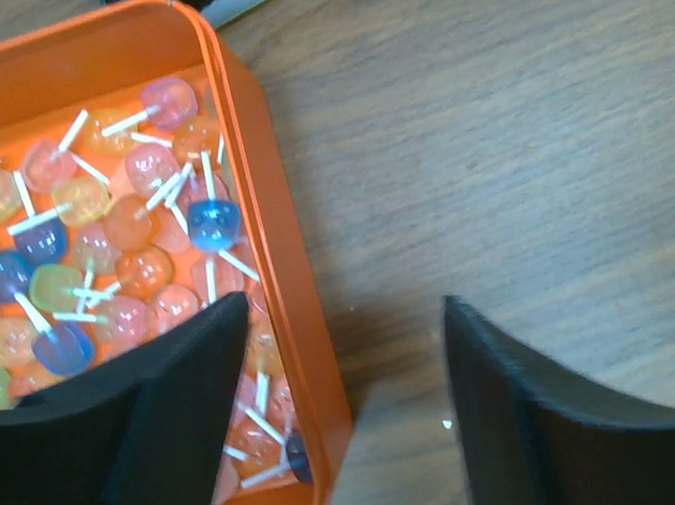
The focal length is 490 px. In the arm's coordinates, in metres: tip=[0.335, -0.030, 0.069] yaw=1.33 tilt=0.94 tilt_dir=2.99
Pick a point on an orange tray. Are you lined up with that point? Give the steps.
Orange tray: at (266, 182)
Where the gripper would land if lowered vertically: (367, 296)
Offset right in the picture ≈ -0.032 m
Offset up in the picture ≈ 0.042 m
Picture right, in the arm's axes = (cos(yaw), sin(yaw)) = (cos(1.33), sin(1.33)) = (0.238, 0.971)
Picture up, in the arm's axes = (-sin(yaw), cos(yaw)) = (-0.971, 0.238)
Move = offset right × picture right + offset up × picture up = -0.032 × (0.238, 0.971) + 0.042 × (-0.971, 0.238) = (-0.048, -0.021) m
Target = tip + move = (0.335, -0.030) + (-0.048, -0.021) = (0.287, -0.051) m
Distance to move = √((-0.048)² + (-0.021)²) = 0.052 m
Lined up (within 0.02 m)? 0.052 ≥ 0.02, so no
